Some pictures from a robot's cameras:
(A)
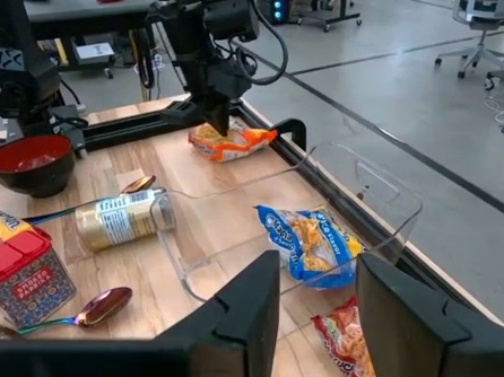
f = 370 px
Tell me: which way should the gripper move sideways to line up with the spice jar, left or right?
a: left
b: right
a

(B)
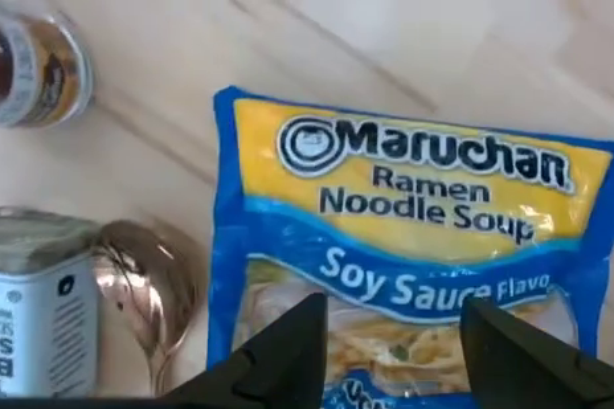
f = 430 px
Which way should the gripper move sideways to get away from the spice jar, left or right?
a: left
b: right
b

